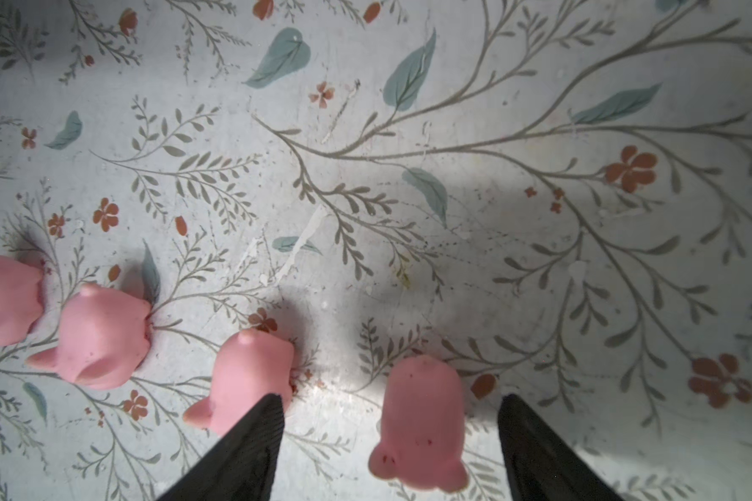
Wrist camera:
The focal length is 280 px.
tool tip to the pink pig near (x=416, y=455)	18 mm
